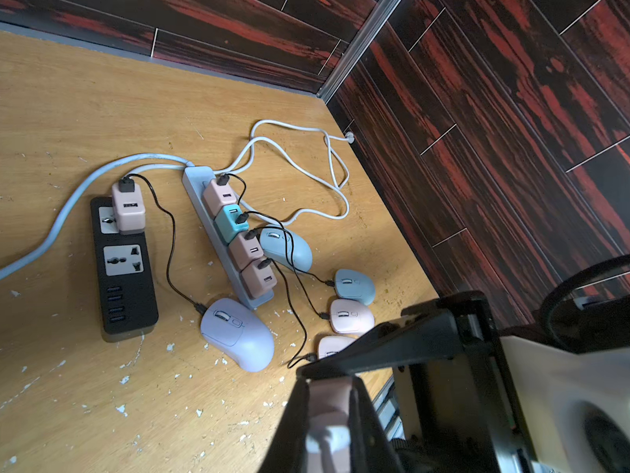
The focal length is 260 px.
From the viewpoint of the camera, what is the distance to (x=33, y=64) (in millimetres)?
380

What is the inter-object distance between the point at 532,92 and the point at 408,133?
0.915 ft

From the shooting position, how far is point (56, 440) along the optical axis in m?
0.24

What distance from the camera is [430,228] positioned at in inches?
30.10

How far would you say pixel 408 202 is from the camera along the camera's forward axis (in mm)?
794

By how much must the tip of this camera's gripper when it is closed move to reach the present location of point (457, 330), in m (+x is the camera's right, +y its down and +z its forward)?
(0.074, -0.004, 0.046)

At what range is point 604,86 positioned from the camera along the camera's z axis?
49.5 cm

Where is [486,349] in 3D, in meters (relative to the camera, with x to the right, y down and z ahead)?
(0.089, 0.054, 0.134)

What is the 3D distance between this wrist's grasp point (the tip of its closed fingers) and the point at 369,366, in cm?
3.2

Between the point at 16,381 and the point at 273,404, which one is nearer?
the point at 16,381

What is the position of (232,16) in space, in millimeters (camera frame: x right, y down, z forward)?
(-166, -415, 546)

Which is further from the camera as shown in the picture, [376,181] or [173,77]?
[376,181]

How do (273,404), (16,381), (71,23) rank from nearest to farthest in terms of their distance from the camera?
1. (16,381)
2. (273,404)
3. (71,23)

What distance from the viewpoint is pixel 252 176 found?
20.84 inches

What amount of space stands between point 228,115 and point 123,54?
0.620ft

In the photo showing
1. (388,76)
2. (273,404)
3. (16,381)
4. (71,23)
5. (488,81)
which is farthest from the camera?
(388,76)

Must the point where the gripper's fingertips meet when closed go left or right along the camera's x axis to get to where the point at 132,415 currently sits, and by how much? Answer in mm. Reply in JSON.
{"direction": "left", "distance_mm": 193}

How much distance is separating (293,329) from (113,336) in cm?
23.7

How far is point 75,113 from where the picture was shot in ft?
1.26

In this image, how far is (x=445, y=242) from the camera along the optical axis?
2.443ft

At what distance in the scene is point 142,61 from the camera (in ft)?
1.62

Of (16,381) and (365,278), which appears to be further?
(365,278)

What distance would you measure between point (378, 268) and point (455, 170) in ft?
1.07

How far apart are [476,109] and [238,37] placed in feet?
1.88

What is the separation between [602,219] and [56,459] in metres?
0.90

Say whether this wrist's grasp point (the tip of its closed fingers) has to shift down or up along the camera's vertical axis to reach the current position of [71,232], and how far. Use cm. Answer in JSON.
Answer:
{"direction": "up", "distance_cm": 5.5}

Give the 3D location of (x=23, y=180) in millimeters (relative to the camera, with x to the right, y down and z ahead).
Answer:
(-333, -60, 315)
